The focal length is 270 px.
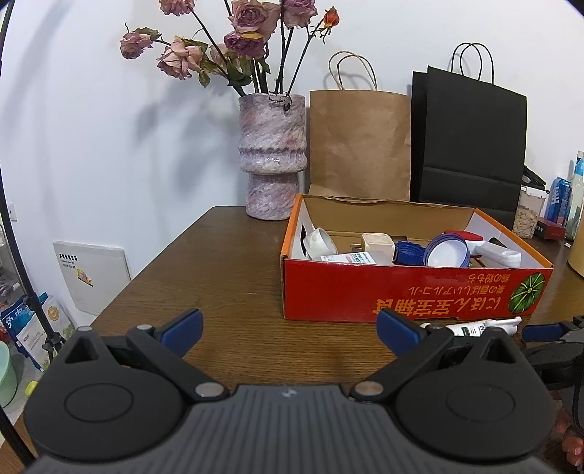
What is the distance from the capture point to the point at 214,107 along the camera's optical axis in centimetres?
54.7

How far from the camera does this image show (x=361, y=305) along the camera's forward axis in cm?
24.5

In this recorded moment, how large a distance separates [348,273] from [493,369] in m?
0.17

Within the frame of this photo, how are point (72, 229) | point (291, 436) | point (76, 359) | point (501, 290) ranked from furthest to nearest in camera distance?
point (72, 229) > point (501, 290) > point (76, 359) > point (291, 436)

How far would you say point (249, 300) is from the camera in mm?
295

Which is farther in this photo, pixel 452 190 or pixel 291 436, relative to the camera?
pixel 452 190

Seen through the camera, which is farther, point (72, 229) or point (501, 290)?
point (72, 229)

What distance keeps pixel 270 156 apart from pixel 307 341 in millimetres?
331

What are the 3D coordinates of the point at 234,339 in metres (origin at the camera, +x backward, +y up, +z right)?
(-0.238, -0.089, -0.052)

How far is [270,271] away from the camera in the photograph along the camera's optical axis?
1.152ft

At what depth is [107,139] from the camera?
598mm

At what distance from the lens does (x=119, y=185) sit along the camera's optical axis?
25.68 inches

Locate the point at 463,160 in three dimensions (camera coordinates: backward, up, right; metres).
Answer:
(-0.426, 0.159, 0.328)

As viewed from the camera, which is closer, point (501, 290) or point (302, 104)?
point (501, 290)

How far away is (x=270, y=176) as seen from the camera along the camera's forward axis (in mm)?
488

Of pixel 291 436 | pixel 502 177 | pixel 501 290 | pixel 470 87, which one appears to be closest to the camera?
pixel 291 436

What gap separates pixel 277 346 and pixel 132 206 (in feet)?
2.14

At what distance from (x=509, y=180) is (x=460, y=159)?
0.441 feet

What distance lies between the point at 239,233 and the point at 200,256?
97mm

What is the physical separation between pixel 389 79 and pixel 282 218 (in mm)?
380

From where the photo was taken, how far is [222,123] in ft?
1.84

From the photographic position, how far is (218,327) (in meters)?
0.25

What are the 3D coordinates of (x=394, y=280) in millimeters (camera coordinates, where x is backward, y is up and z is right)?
(-228, -33, 92)
